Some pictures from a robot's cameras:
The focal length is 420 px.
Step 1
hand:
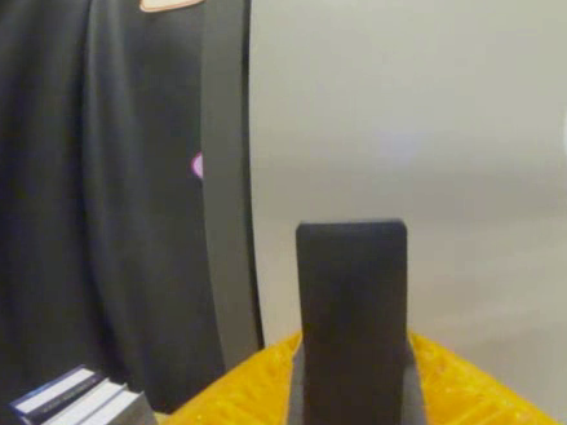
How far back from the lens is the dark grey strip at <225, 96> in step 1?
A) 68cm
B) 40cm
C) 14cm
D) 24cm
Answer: C
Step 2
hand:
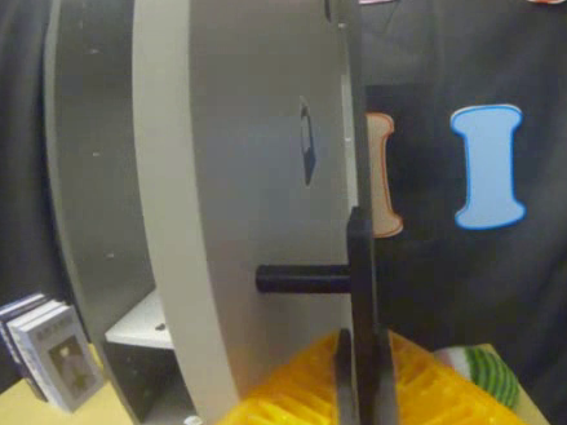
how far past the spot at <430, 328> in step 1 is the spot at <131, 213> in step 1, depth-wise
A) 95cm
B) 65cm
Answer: B
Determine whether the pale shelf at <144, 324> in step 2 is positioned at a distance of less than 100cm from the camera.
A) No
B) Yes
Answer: B
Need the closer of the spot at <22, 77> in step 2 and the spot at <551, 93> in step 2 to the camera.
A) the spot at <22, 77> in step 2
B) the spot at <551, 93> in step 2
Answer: B
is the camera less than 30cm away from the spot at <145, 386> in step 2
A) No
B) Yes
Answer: A
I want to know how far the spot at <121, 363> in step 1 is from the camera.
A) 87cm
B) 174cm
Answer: A
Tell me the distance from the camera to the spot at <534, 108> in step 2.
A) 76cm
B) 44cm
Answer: A
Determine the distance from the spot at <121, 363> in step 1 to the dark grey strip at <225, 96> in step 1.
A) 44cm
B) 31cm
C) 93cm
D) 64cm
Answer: C
